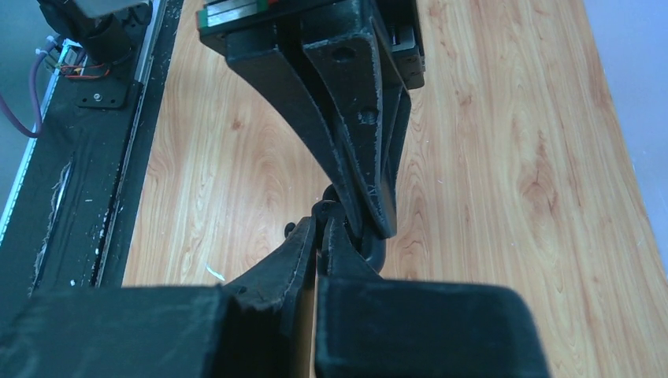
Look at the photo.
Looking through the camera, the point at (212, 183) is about 0.46 m away.
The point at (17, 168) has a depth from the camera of 0.45 m.
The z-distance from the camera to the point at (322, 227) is 0.13 m.
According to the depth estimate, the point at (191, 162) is 0.47 m from the camera.
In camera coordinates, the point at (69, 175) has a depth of 0.45 m.
